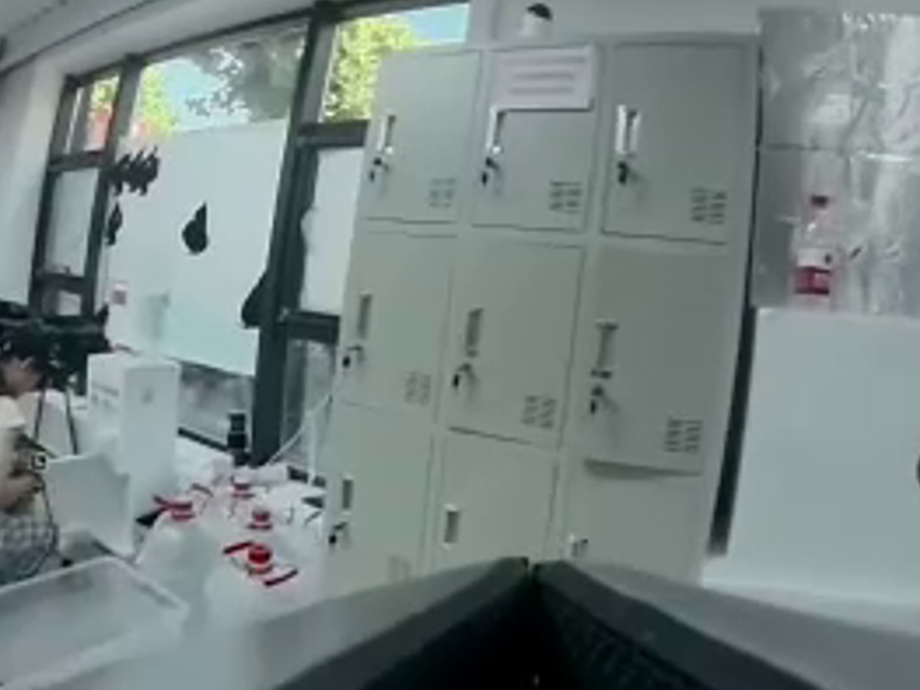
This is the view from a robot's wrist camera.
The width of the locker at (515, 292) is 27 cm.
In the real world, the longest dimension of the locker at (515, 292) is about 42 cm.
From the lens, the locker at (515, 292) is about 111 cm away.
